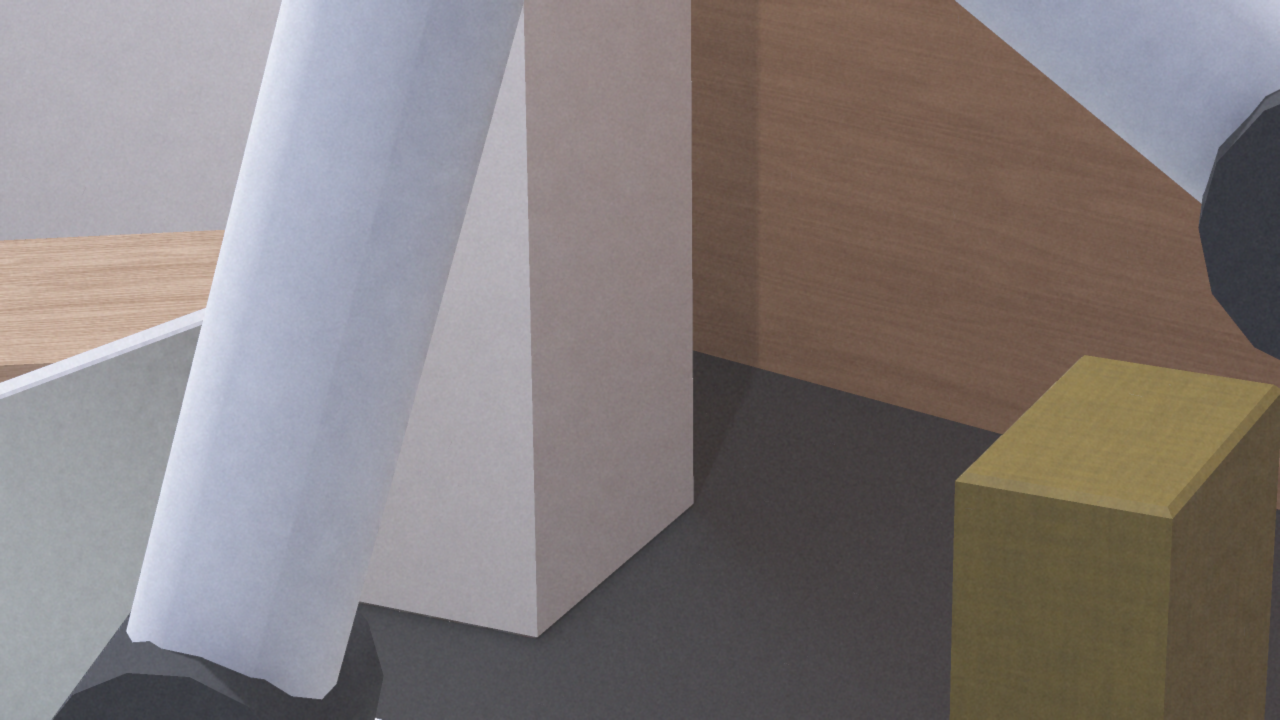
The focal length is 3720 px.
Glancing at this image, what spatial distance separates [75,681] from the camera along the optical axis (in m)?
1.28

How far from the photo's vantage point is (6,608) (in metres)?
1.24

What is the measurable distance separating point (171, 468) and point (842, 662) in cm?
223.6

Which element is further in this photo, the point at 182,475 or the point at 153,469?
the point at 153,469

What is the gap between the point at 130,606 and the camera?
1285 millimetres

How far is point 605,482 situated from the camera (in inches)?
134.06

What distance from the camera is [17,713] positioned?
1261mm

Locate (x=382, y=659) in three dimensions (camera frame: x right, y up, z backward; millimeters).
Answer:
(-228, -265, -3292)

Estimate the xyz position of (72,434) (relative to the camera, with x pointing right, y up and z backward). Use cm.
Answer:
(-18.7, -2.5, -122.8)

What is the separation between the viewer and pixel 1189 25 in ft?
3.17

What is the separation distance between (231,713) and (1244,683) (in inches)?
38.90

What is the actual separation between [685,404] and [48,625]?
230.3cm

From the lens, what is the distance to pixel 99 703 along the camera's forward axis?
3.512 feet

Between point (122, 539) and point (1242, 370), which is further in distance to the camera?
point (1242, 370)

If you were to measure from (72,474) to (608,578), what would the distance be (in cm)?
222.4

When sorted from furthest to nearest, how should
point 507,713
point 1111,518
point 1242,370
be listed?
point 1242,370 > point 507,713 > point 1111,518

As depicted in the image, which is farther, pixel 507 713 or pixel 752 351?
pixel 752 351

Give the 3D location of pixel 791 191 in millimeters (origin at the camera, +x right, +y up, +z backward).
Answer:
(157, 174, -3845)

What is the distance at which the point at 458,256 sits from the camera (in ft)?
10.58

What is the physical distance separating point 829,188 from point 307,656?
2759mm

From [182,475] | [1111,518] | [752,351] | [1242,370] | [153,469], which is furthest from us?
[752,351]

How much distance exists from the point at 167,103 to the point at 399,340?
2.30 meters

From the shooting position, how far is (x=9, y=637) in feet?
4.08
